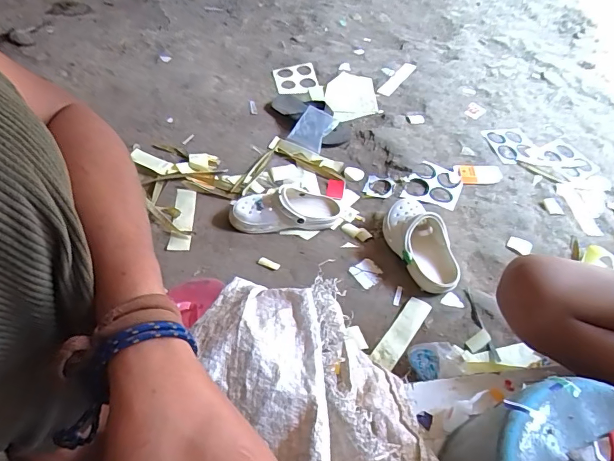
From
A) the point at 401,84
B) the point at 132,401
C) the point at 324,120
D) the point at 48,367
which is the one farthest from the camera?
the point at 401,84

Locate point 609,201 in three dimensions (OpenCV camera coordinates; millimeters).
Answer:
(763, -74, 1002)

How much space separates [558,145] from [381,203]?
0.582 meters

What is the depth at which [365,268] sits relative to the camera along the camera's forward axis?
0.860 metres

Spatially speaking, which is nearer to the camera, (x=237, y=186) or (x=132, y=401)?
(x=132, y=401)

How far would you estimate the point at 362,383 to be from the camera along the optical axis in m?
0.556

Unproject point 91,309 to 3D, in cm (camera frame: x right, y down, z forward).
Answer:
(-11.4, 4.2, 23.1)

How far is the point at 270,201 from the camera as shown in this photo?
0.929 m

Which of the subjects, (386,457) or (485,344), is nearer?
(386,457)

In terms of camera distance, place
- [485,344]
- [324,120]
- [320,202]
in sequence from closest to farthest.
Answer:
[485,344] → [320,202] → [324,120]

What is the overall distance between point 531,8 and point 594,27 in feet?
0.920

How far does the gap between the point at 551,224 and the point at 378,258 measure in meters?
0.429

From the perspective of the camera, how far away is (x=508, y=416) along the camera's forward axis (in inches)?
15.81

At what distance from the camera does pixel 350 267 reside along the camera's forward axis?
862mm

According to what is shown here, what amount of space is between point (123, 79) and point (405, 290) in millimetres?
1014

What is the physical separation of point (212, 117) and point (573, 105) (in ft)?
3.645

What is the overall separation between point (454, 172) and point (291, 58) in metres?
0.667

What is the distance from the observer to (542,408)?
1.341 ft

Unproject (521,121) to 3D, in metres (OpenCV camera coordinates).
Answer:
(0.642, -0.326, 1.208)

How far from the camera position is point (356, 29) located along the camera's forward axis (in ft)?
5.062

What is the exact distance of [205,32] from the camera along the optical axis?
144.9cm

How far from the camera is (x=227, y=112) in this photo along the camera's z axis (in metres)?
1.200

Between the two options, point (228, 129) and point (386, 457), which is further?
point (228, 129)
